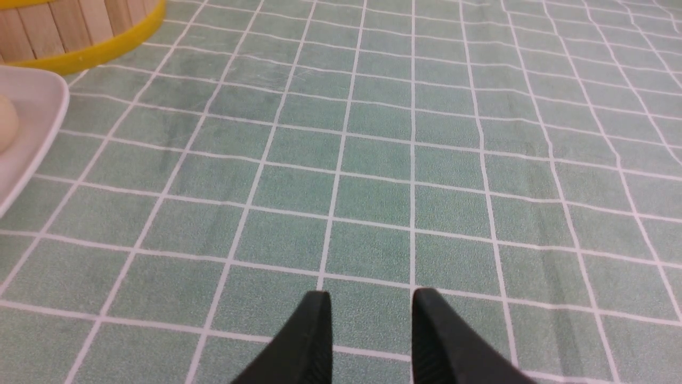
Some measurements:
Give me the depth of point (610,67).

44.4 cm

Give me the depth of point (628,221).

30.6 cm

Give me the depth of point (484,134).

35.4 cm

